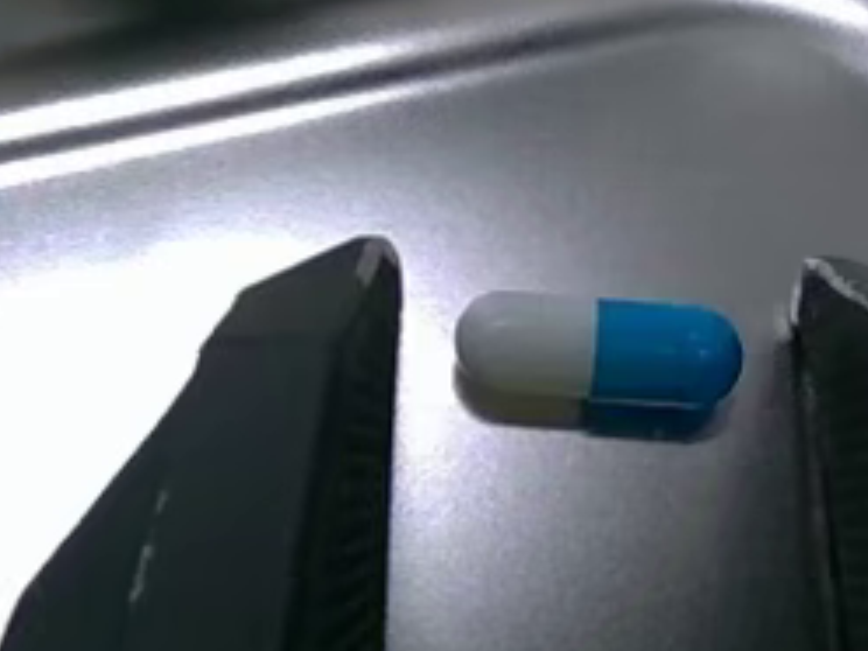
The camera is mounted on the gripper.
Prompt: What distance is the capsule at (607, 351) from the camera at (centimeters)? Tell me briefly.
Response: The capsule at (607, 351) appears at a camera distance of 10.1 centimeters.

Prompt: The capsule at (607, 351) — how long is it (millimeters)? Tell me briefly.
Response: End to end, the capsule at (607, 351) spans about 21 millimeters.

